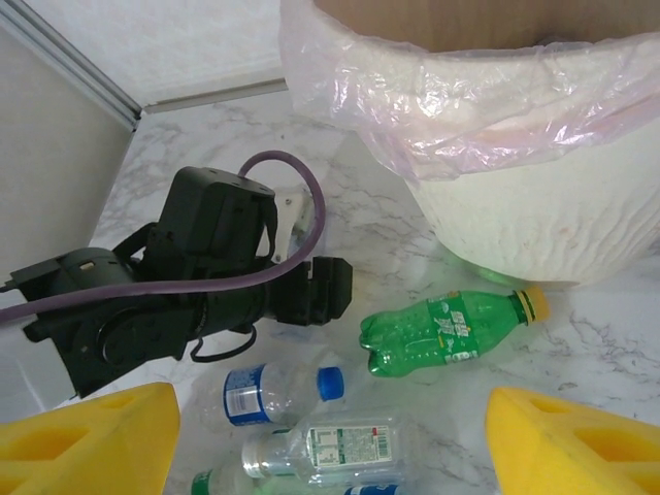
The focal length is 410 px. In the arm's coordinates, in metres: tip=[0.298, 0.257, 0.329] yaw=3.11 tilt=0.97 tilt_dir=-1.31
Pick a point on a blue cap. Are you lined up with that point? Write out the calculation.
Blue cap: pixel (330, 384)
Spot straight below the gripper: (471, 446)
Gap right in the picture ≈ -0.117 m
Gap up in the picture ≈ 0.054 m
Picture right, in the arm's axes = (cos(yaw), sin(yaw)) = (cos(3.11), sin(3.11)) = (-1.000, 0.032)
Picture up, in the arm's axes = (-sin(yaw), cos(yaw)) = (-0.032, -1.000)
Move = gap right · picture right + gap up · picture up = -0.117 · (-1.000, 0.032) + 0.054 · (-0.032, -1.000) = (0.115, -0.058) m
Goal = tip + move = (0.298, 0.257) + (0.115, -0.058) = (0.413, 0.199) m
Length of the move = √(0.115² + (-0.058)²) = 0.129 m
Lined up (within 0.02 m)? 0.129 ≥ 0.02, so no
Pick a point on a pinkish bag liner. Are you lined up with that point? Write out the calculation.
Pinkish bag liner: pixel (481, 126)
Spot straight below the gripper: (471, 446)
Gap right in the picture ≈ 0.046 m
Gap up in the picture ≈ 0.097 m
Picture right, in the arm's axes = (cos(yaw), sin(yaw)) = (cos(3.11), sin(3.11)) = (-1.000, 0.032)
Picture up, in the arm's axes = (-sin(yaw), cos(yaw)) = (-0.032, -1.000)
Move = gap right · picture right + gap up · picture up = 0.046 · (-1.000, 0.032) + 0.097 · (-0.032, -1.000) = (-0.049, -0.096) m
Goal = tip + move = (0.298, 0.257) + (-0.049, -0.096) = (0.249, 0.161) m
Length of the move = √((-0.049)² + (-0.096)²) = 0.108 m
Lined up (within 0.02 m)? 0.108 ≥ 0.02, so no
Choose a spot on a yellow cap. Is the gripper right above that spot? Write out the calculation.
Yellow cap: pixel (534, 304)
Spot straight below the gripper: (471, 446)
Gap right in the picture ≈ 0.071 m
Gap up in the picture ≈ 0.107 m
Picture right, in the arm's axes = (cos(yaw), sin(yaw)) = (cos(3.11), sin(3.11)) = (-1.000, 0.032)
Picture up, in the arm's axes = (-sin(yaw), cos(yaw)) = (-0.032, -1.000)
Move = gap right · picture right + gap up · picture up = 0.071 · (-1.000, 0.032) + 0.107 · (-0.032, -1.000) = (-0.074, -0.105) m
Goal = tip + move = (0.298, 0.257) + (-0.074, -0.105) = (0.224, 0.152) m
Length of the move = √((-0.074)² + (-0.105)²) = 0.128 m
Lined up (within 0.02 m)? 0.128 ≥ 0.02, so no
